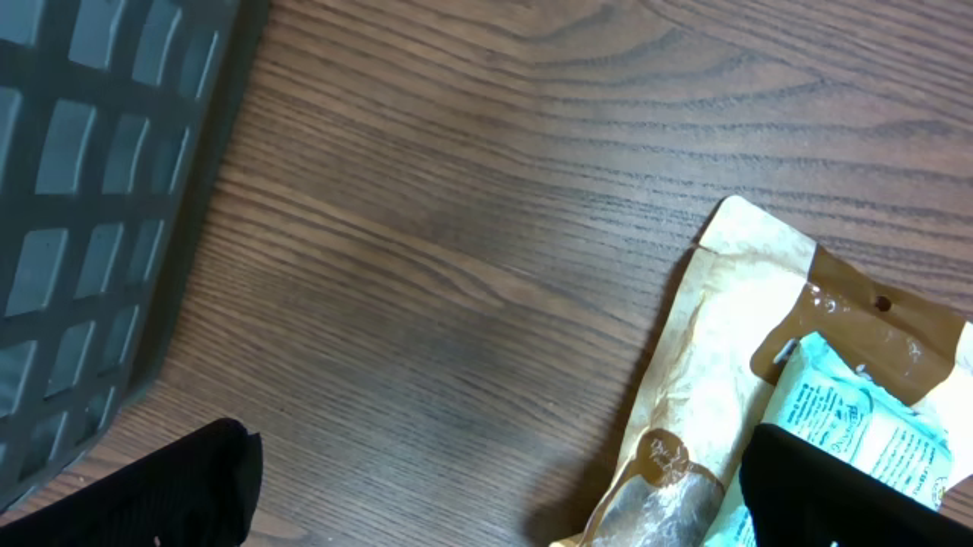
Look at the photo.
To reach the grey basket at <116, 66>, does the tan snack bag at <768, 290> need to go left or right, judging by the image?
left
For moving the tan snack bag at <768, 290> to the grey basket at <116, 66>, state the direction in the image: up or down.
up
